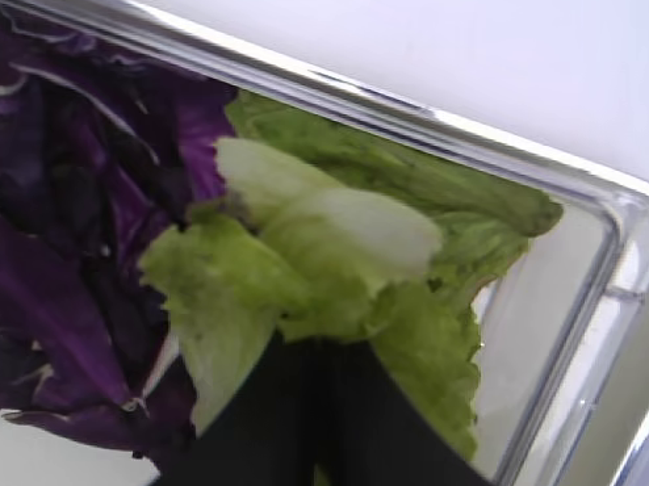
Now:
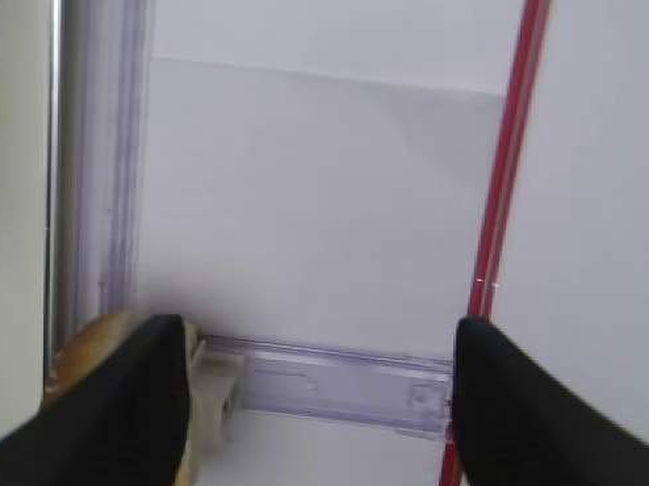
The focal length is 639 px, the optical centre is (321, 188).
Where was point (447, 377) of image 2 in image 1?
on the gripper
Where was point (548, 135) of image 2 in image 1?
out of view
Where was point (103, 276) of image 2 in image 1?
out of view
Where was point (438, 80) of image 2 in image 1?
out of view
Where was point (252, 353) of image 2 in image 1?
out of view
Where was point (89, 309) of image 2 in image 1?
out of view
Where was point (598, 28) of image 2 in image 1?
out of view
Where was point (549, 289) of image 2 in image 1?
out of view
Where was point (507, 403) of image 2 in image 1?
on the gripper
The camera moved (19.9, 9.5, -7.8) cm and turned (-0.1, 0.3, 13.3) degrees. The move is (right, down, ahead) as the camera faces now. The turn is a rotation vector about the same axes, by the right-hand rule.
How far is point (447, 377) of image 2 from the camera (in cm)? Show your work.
Same point in image 1: it moves with the camera, so can't triangulate
Depth by eye ≈ 9.3 cm
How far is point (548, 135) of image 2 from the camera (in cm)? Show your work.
Same point in image 1: out of view, so can't triangulate
Depth by eye ≈ 27.1 cm
